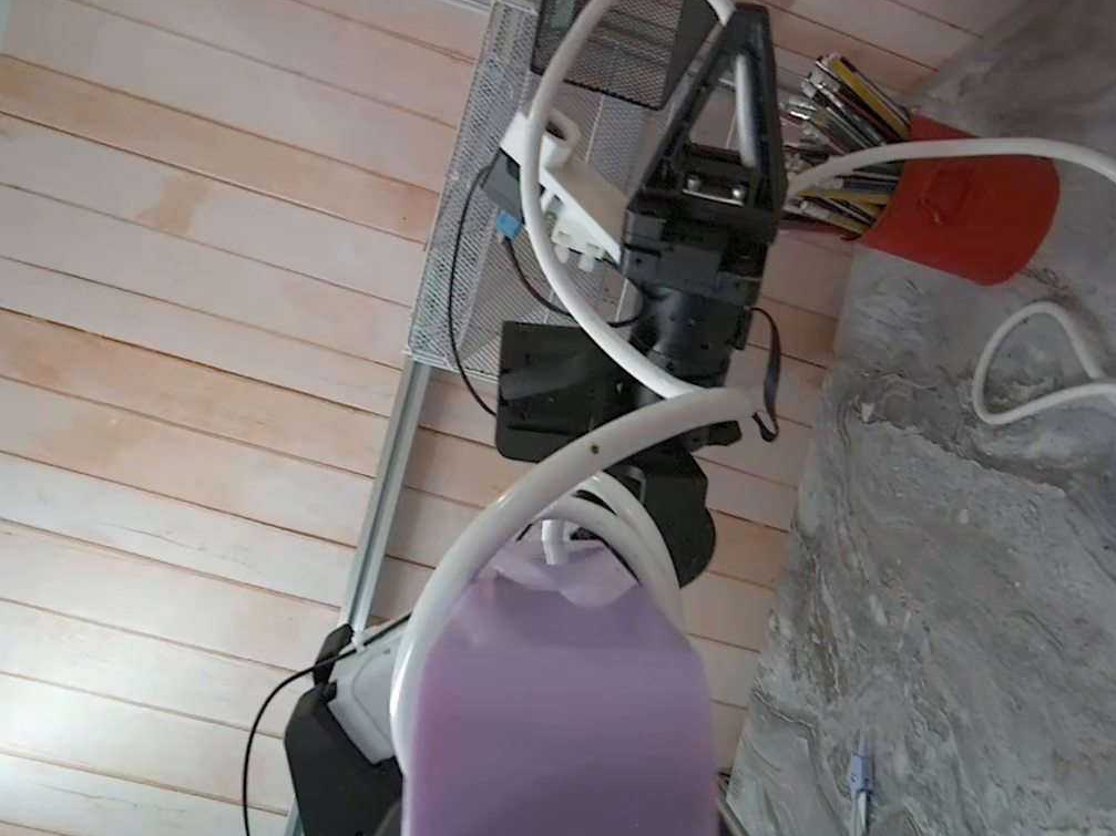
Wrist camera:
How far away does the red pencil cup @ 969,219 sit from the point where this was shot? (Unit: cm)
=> Depth: 51.5cm.
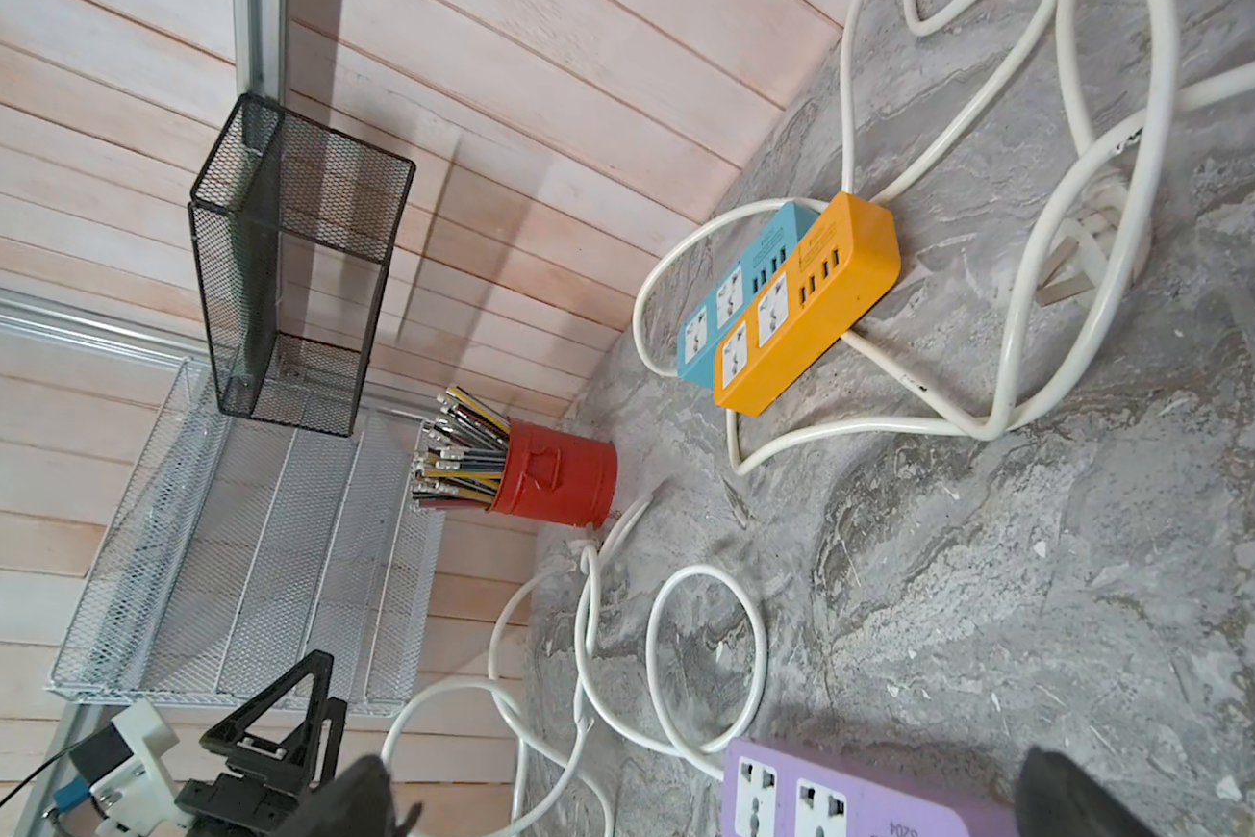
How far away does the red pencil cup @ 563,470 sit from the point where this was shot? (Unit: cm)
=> Depth: 65.0cm.
